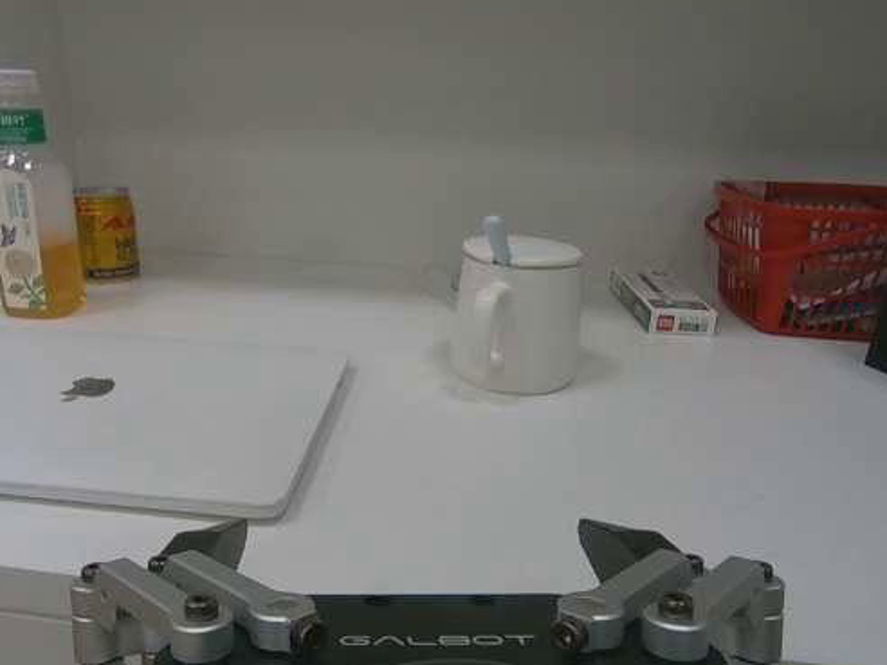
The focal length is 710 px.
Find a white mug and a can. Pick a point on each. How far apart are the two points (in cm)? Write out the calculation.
White mug: at (516, 316), depth ≈ 47.3 cm
Can: at (109, 242), depth ≈ 70.2 cm
Offset in the image plane ≈ 37.1 cm
Depth offset = 70.2 - 47.3 = 22.9 cm
Distance = √(offset in the image plane² + depth offset²) = √(37.1² + 22.9²) = 43.6 cm
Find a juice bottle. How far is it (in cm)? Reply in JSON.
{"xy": [27, 193], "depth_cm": 57.3}
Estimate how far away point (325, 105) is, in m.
0.762
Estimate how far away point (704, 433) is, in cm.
44.9
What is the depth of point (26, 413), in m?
0.421
